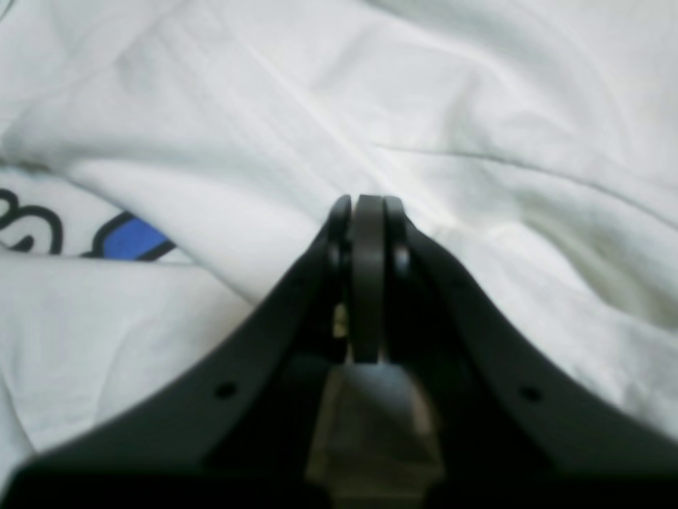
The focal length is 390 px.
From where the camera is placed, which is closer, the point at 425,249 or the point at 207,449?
the point at 207,449

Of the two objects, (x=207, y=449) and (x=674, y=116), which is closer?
(x=207, y=449)

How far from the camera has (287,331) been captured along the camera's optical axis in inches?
2.84

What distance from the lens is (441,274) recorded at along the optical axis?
3.31 inches

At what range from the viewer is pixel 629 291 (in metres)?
0.108

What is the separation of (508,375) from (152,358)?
10.2cm

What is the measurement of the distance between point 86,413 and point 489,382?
4.57 inches

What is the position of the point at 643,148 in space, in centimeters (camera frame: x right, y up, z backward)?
(10.2, 3.5, -11.9)

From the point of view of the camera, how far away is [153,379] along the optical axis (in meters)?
0.117

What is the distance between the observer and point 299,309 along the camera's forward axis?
7.8 centimetres

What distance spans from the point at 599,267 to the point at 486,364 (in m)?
0.074

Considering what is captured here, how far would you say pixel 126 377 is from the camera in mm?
119

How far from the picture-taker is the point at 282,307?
7.9cm

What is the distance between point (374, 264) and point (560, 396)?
1.93 inches

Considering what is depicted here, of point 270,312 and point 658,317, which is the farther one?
point 658,317

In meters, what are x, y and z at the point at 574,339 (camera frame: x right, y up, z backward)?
(0.068, -0.024, -0.105)

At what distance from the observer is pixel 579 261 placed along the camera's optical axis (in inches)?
4.38

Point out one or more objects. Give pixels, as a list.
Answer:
- T-shirt (559, 211)
